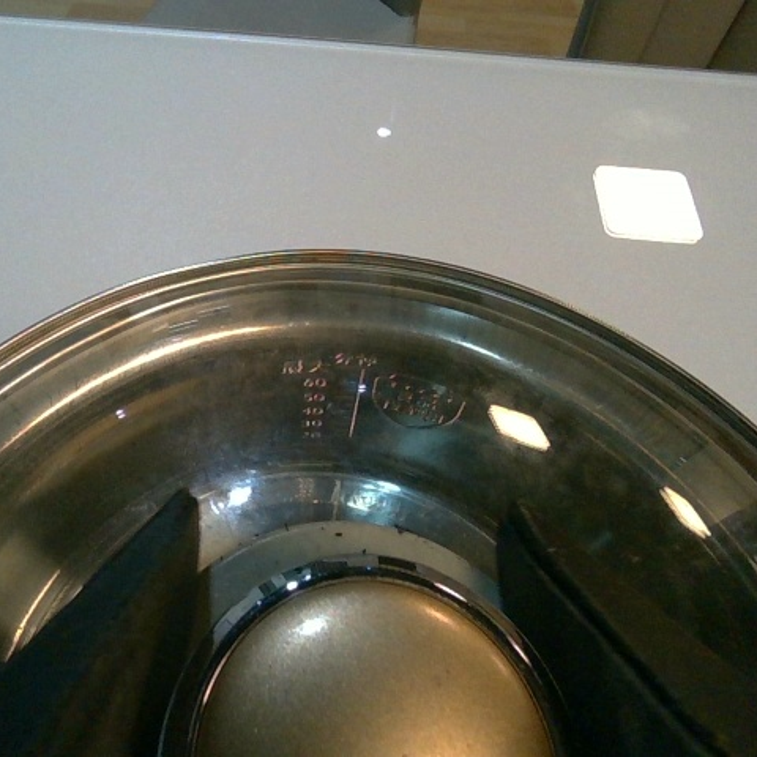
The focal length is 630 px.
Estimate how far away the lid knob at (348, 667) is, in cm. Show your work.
Physical size ~ 3.7 cm
Opposite edges: (223, 667), (518, 667)
Size in the image = 518 - 223 = 295 px
Distance = focal length * physical size / size in the image = 630 * 3.7 / 295 = 7.9 cm
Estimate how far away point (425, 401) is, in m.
0.180
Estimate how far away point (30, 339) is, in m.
0.155
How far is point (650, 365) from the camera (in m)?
0.159
